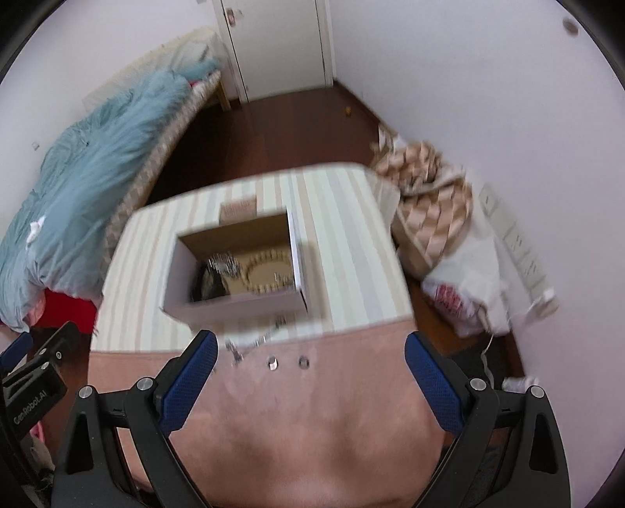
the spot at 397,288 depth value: 31.7 cm
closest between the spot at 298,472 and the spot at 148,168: The spot at 298,472
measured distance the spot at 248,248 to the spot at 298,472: 32.7 cm
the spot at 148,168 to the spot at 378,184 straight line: 74.5 cm
